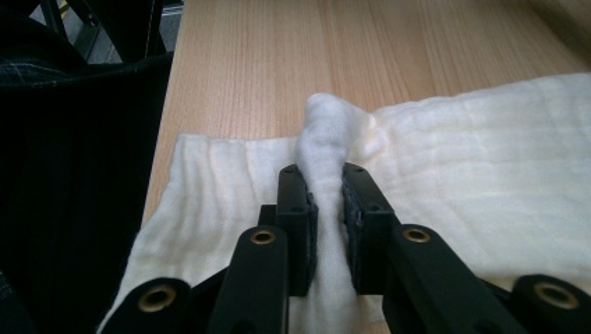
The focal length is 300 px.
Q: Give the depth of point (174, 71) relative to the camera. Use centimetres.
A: 15.4
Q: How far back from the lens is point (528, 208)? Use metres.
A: 0.107
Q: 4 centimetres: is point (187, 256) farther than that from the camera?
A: Yes
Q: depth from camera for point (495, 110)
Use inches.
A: 4.8
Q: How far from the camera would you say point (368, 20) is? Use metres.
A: 0.158
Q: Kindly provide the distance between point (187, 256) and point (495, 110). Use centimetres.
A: 12.9
